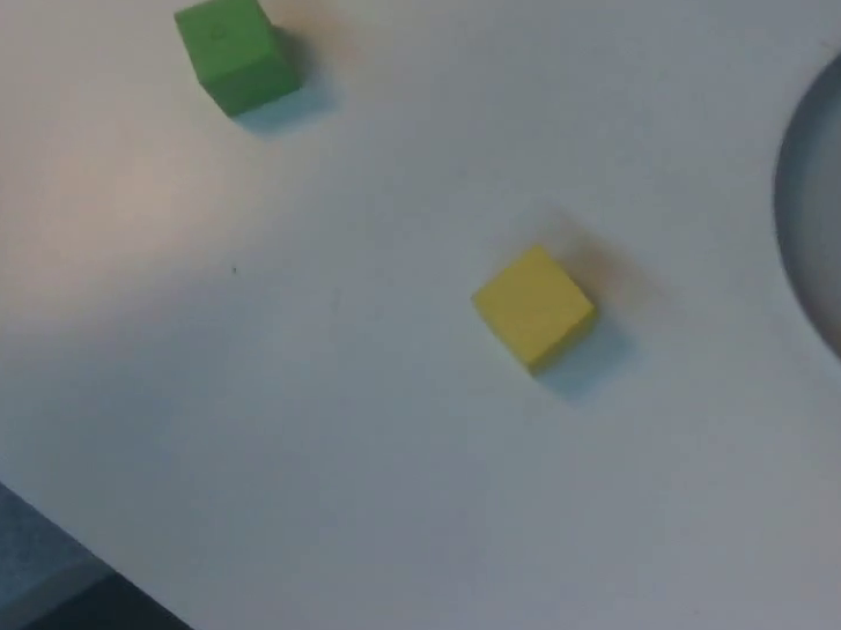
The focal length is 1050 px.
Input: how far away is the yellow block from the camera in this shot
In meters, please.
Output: 0.404
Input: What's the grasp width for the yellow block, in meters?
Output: 0.036
